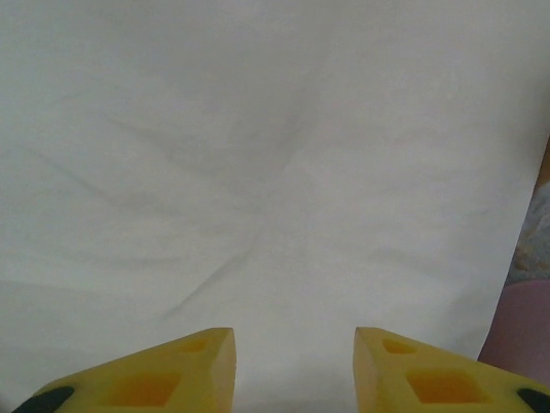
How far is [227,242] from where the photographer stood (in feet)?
0.483

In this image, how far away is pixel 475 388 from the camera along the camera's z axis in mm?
64

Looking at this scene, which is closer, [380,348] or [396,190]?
[380,348]

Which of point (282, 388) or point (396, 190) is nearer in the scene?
point (396, 190)

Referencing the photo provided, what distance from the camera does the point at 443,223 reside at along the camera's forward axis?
0.150 m

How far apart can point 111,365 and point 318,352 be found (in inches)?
4.43

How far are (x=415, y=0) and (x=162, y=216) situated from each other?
10.7cm

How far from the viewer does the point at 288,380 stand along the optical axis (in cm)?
17.2

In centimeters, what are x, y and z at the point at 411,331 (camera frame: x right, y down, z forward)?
(5.6, 5.1, 16.5)

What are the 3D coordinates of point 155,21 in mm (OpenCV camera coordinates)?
(-35, -54, 116)

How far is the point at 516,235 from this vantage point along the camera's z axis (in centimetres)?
15.5

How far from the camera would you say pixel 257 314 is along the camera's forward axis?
0.160m

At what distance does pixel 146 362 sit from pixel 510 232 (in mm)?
142

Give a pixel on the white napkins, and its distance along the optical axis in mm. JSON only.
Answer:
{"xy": [264, 136], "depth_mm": 134}

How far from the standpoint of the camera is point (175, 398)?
62 mm

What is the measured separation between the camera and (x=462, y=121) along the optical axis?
13.6cm

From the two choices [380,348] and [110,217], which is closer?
[380,348]
